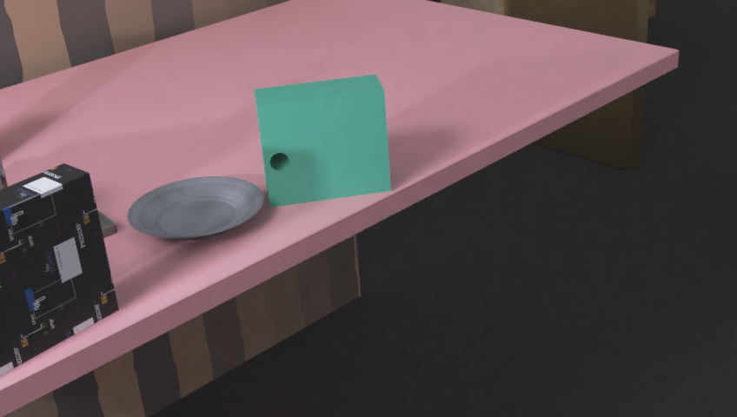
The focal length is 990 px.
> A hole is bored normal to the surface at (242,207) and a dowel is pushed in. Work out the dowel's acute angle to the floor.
63°
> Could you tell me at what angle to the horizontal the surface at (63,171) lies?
0°
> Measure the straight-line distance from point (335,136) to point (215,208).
16.1 centimetres
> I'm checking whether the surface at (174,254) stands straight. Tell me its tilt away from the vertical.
90°
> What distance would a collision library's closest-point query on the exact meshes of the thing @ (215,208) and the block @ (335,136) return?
0.6 centimetres
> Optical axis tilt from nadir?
63°
